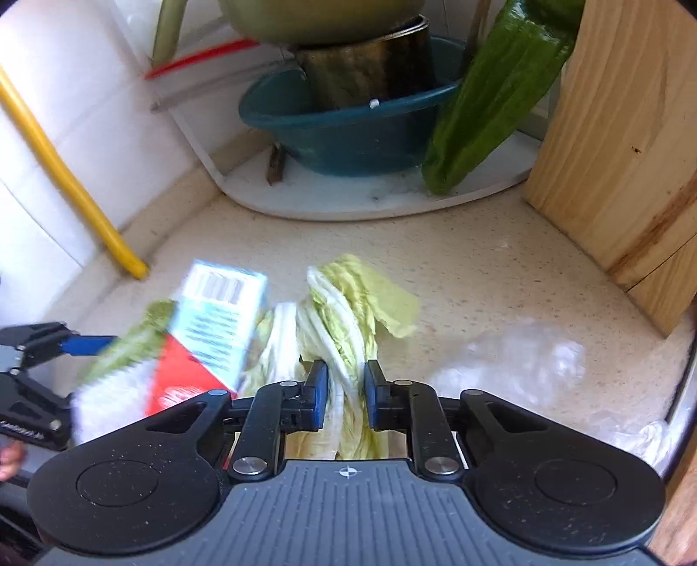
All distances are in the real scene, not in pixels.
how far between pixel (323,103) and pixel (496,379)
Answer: Just about 24.4 cm.
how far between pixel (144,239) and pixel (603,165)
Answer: Just about 40.4 cm.
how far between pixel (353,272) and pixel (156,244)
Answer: Just about 27.1 cm.
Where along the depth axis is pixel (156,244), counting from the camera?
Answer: Estimated at 31.4 cm.
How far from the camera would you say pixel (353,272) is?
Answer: That's 15.2 cm.
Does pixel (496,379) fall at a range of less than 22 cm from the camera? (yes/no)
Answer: Yes.
